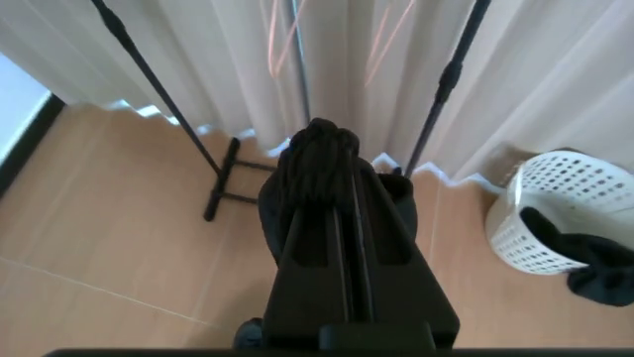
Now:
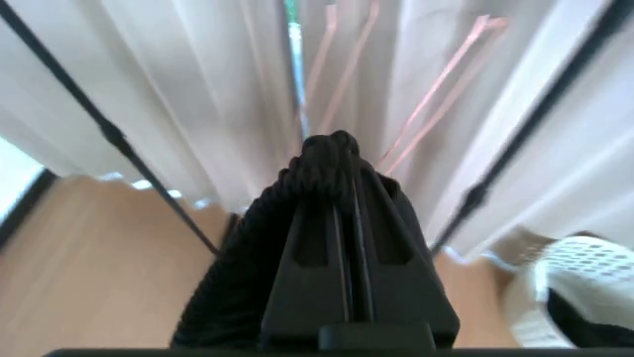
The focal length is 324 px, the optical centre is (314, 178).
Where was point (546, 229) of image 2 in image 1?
[530, 144]
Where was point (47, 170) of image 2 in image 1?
[53, 96]
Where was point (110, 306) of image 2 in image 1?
[123, 222]
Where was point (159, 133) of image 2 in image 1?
[160, 49]
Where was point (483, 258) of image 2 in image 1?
[471, 181]
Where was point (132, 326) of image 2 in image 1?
[143, 238]
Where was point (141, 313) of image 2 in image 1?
[151, 228]
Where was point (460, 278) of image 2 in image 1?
[448, 201]
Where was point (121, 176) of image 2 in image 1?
[127, 103]
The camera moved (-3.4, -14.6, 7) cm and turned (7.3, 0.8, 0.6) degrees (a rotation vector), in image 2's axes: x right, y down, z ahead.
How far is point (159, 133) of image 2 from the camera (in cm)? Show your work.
In image 1: (160, 49)
Lens distortion: small
With the camera's turn undone = (160, 49) rotated by (-7.3, -0.8, -0.6) degrees = (160, 96)
Parallax in y = 96 - 133 = -37 px
Pixels from centre = 96 - 178 = -82 px
Depth = (focal length * move down - pixels from centre * move ahead) / parallax = (324 * (-14.6) - (-82) * 7) / (-37) = (-4730.4 - (-574)) / (-37) = -4156.4 / (-37) = 112.3 cm
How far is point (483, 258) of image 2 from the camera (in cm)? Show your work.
In image 1: (471, 181)
Lens distortion: small
With the camera's turn undone = (471, 181) rotated by (-7.3, -0.8, -0.6) degrees = (467, 221)
Parallax in y = 221 - 258 = -37 px
Pixels from centre = 221 - 178 = 43 px
Depth = (focal length * move down - pixels from centre * move ahead) / parallax = (324 * (-14.6) - 43 * 7) / (-37) = (-4730.4 - 301) / (-37) = -5031.4 / (-37) = 136.0 cm
